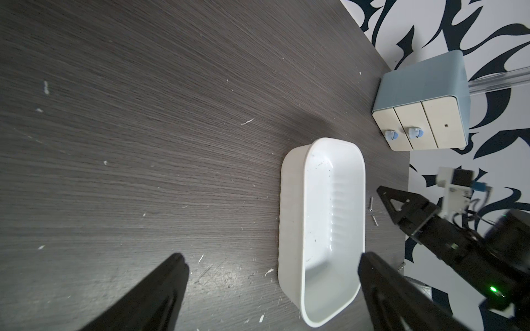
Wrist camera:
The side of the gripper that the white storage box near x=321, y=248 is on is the right.
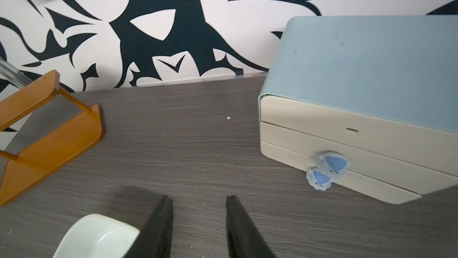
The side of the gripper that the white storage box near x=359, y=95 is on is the right.
